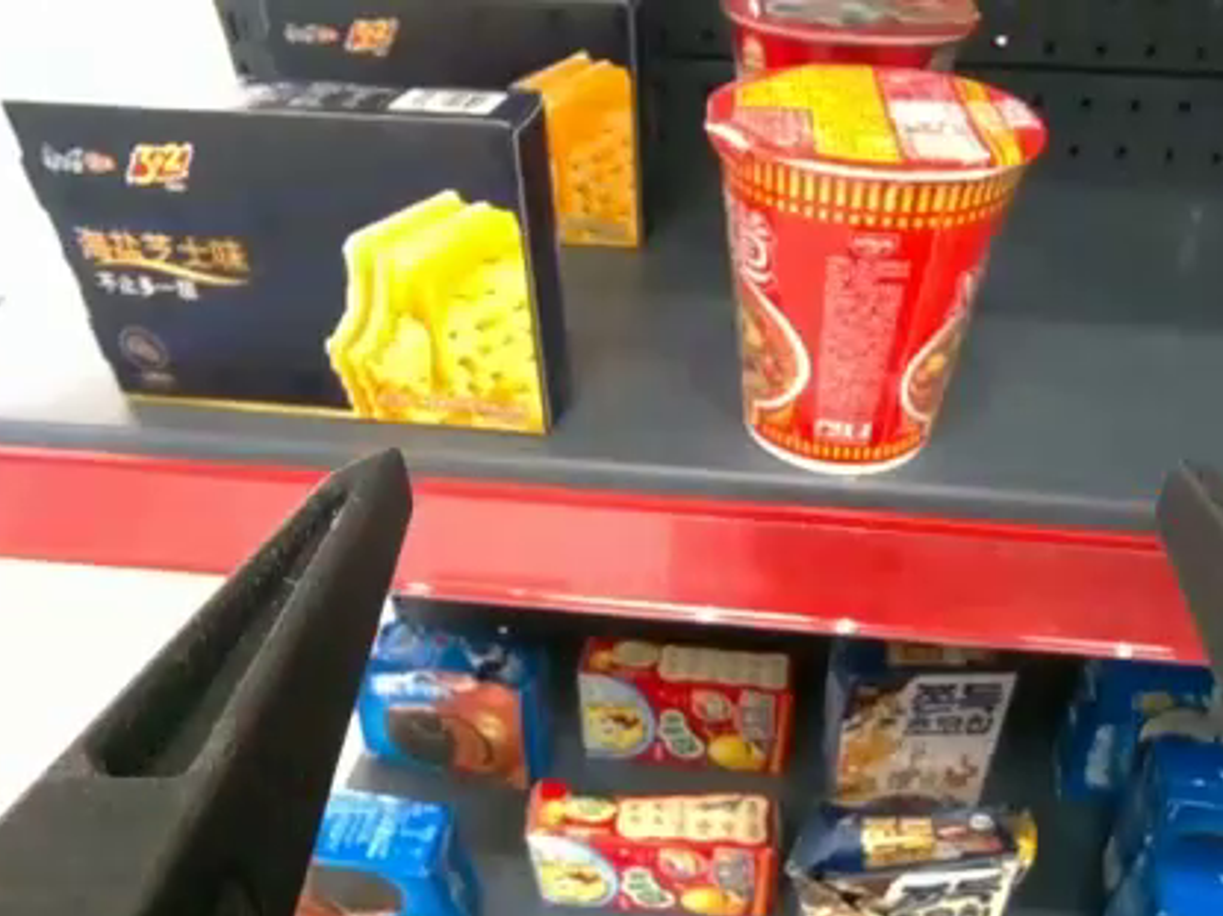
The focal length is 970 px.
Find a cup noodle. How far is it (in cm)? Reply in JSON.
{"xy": [873, 157], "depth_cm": 22.7}
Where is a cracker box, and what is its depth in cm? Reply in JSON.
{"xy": [652, 852], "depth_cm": 53.8}
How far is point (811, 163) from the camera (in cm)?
22.6
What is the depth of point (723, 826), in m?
0.538
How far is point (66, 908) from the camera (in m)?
0.065
